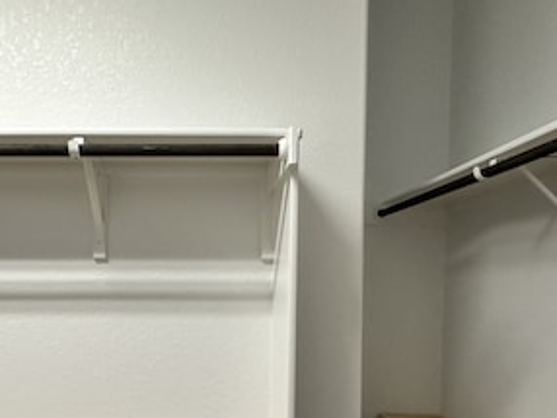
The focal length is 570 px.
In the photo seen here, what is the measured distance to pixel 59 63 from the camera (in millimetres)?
1605

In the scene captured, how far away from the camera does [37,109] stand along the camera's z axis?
1.58m

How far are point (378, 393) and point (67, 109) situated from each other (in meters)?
1.59

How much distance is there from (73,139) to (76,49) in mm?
394

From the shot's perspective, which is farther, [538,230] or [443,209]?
[443,209]

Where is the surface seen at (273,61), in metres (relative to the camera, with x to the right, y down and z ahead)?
(-0.03, -0.39, 1.69)

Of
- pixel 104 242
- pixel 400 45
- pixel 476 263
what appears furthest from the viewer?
pixel 400 45

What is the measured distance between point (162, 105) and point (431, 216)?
1.25 m

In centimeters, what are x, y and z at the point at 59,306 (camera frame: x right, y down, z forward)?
(-62, 27, 153)

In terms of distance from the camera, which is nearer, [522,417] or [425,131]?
[522,417]

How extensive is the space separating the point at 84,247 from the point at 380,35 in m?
1.55

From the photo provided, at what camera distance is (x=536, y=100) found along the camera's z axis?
77.0 inches

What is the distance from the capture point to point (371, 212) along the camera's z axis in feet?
7.85

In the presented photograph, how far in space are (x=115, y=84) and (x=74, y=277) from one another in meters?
0.55

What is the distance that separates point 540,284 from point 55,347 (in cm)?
141

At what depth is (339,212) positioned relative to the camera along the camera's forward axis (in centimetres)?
165

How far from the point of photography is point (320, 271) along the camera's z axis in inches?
64.0

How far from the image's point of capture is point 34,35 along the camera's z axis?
161cm

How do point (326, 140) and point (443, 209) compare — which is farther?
point (443, 209)

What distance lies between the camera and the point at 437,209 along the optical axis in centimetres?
239

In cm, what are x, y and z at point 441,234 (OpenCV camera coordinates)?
(63, 12, 242)

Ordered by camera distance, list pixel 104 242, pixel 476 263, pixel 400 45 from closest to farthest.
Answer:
1. pixel 104 242
2. pixel 476 263
3. pixel 400 45

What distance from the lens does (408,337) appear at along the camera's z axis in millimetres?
2342
